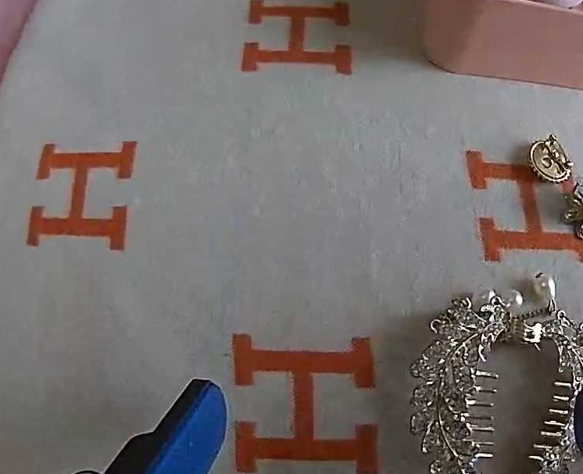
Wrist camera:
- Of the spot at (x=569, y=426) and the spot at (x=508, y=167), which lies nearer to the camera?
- the spot at (x=569, y=426)
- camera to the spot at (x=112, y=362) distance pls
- about 154 millimeters
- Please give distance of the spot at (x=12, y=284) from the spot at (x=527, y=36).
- about 220 millimeters
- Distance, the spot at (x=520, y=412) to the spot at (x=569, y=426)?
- about 19 millimeters
